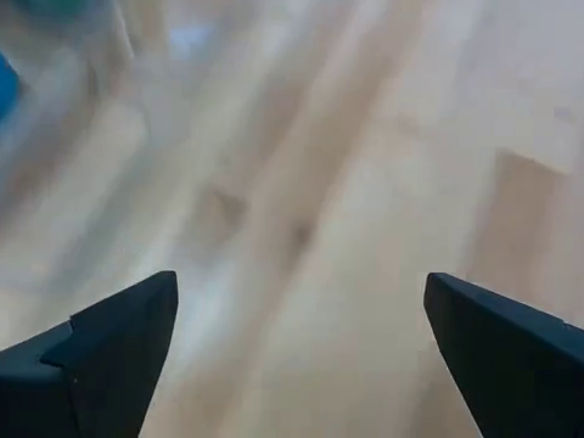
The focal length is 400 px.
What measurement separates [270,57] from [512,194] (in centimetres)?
19.4

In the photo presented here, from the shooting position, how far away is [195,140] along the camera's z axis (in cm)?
26.8

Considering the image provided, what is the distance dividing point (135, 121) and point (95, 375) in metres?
0.240

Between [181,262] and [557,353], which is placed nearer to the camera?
[557,353]

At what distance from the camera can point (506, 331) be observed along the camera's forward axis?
77 mm

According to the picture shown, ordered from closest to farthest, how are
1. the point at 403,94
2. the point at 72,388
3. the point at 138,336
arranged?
1. the point at 72,388
2. the point at 138,336
3. the point at 403,94

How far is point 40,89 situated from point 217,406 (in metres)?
0.253

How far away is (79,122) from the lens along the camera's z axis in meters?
0.268

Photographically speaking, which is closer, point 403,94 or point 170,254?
point 170,254

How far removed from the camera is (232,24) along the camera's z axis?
305mm

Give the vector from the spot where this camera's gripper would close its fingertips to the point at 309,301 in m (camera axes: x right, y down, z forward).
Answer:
(0.007, 0.029, 0.125)

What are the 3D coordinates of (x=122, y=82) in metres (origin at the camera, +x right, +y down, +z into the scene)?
(-0.125, -0.101, 0.281)

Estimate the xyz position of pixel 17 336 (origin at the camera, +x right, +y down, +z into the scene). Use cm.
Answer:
(-16.0, 6.9, 21.7)

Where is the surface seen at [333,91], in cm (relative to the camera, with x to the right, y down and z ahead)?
(3.0, -9.2, 28.8)

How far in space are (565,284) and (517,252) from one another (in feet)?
0.104

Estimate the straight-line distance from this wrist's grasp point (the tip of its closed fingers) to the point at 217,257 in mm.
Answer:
140

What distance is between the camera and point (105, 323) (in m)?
0.070

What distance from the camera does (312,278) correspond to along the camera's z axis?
0.239 metres

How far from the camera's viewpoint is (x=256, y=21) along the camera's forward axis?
30.7cm

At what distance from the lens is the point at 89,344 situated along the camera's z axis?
6.3cm

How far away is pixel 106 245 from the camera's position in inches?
9.41

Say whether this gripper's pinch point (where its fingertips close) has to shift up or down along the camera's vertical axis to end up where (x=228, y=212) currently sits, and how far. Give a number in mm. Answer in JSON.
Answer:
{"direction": "up", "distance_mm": 24}

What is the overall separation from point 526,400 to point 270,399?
0.165 m

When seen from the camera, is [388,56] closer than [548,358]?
No

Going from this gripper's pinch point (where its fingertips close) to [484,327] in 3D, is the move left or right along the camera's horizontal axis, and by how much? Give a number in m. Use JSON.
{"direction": "right", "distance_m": 0.037}

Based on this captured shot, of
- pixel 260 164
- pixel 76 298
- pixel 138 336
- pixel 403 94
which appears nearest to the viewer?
pixel 138 336

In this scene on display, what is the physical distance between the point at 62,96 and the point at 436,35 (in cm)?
28.4
